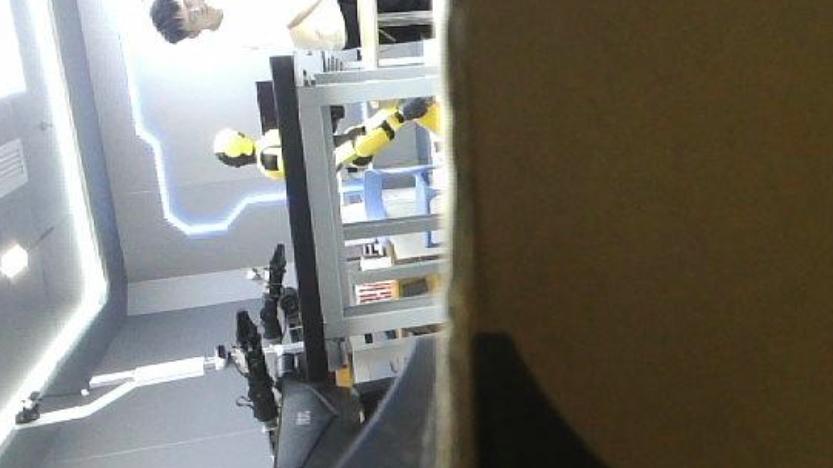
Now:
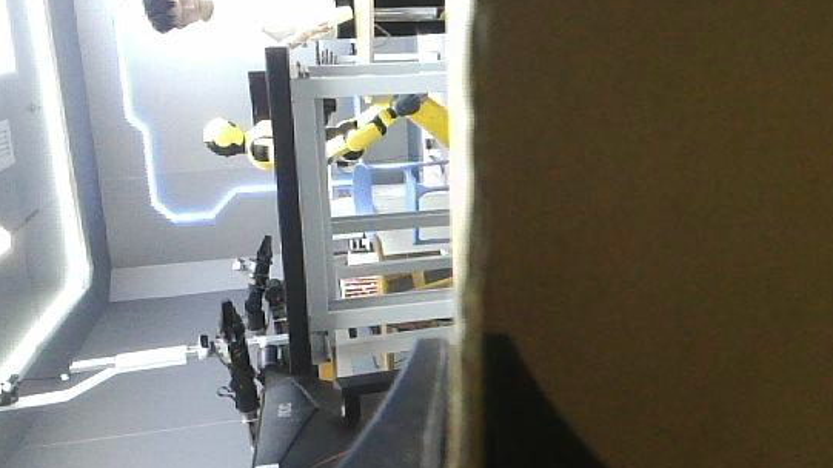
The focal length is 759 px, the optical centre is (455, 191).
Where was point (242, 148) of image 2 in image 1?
[252, 158]
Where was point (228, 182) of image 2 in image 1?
[240, 192]
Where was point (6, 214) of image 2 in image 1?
[22, 232]
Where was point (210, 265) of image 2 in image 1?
[224, 276]
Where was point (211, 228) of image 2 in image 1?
[224, 239]
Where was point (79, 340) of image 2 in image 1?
[98, 356]
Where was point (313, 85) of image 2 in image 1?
[319, 92]
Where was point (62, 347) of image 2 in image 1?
[81, 362]
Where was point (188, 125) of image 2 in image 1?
[199, 137]
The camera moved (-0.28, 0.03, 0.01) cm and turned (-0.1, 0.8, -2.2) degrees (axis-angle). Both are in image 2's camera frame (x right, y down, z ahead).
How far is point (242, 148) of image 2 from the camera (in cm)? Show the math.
Match in image 1: (252, 158)
Lens distortion: small
With the camera's turn undone = (252, 158) rotated by (0.1, -0.8, 2.2) degrees = (242, 149)
Shift in y = 149 - 148 = 1 px, too small to triangulate
Depth ~ 328.7 cm
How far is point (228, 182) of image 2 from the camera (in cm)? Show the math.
Match in image 1: (240, 192)
Lens distortion: small
With the camera's turn undone = (240, 192) rotated by (0.1, -0.8, 2.2) degrees = (229, 182)
Shift in x = 229 - 228 = 1 px, too small to triangulate
Depth ~ 523.3 cm
